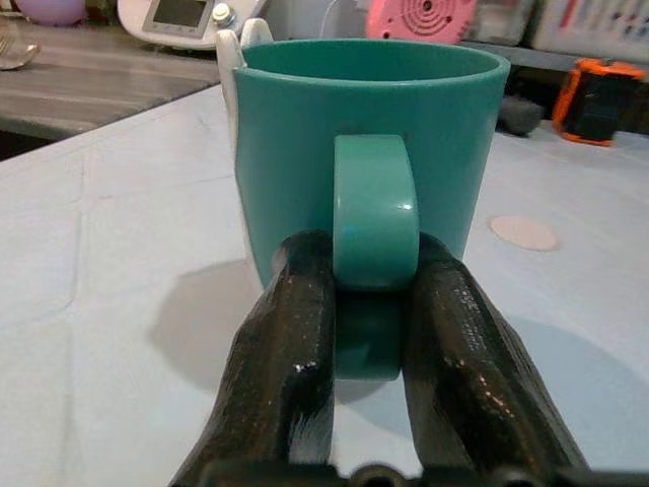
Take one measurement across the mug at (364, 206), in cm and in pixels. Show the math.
Physical size ≈ 7.2 cm
Endpoints: (239, 190), (471, 221)
Size in pixels = √((471 - 239)² + (221 - 190)²) = 234 px
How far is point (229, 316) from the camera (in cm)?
18.5
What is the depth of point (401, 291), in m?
0.08
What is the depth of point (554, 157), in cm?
43.1
